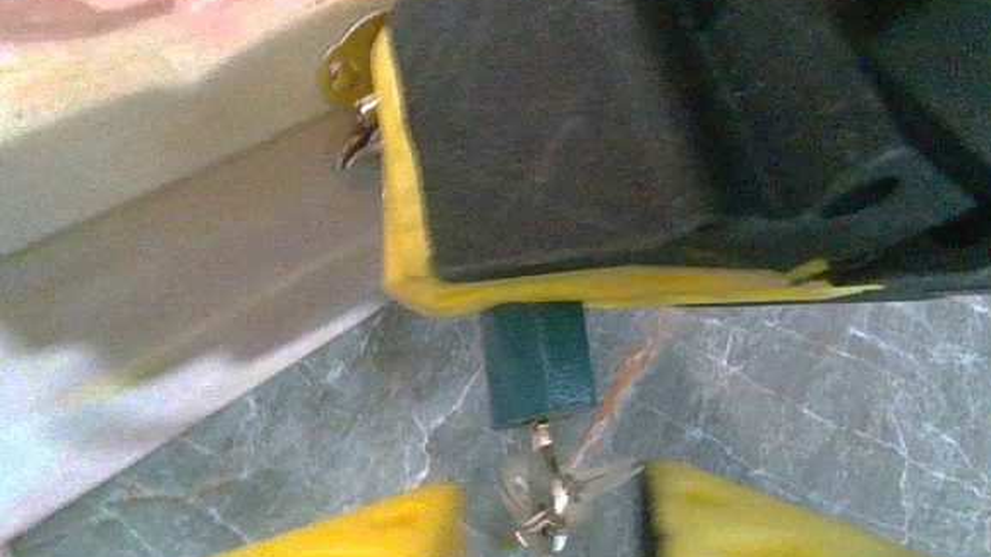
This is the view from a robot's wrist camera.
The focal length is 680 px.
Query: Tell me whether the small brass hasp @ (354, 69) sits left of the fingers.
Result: Yes.
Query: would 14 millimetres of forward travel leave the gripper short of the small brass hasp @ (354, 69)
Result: Yes.
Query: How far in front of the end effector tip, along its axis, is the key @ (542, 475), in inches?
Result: Looks like 1.4 inches.
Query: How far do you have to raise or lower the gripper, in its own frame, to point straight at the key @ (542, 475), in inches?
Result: The TCP, moving up or down in the tool frame to center on the key @ (542, 475), needs to go 1.2 inches down.
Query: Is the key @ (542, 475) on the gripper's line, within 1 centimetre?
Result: No.
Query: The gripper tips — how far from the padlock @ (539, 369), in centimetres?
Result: I'd put it at 2.4 centimetres.
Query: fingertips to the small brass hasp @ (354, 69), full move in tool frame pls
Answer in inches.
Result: Move 1.2 inches left, 2.1 inches up and 1.3 inches forward.
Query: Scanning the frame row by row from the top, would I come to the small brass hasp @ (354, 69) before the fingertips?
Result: Yes.
